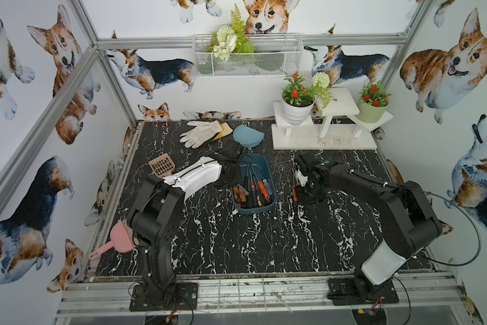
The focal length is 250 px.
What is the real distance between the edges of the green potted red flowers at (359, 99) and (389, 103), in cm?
10.7
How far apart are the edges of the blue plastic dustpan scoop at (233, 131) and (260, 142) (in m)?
0.143
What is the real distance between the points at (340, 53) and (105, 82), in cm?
99.2
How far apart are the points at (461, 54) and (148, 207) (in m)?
0.997
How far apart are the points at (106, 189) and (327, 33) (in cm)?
109.0
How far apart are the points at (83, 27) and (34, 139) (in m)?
0.475
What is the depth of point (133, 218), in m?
0.515
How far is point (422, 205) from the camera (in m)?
0.491
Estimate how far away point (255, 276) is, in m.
0.806
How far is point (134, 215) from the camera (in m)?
0.514
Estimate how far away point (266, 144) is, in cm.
114.2
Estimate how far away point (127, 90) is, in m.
1.124
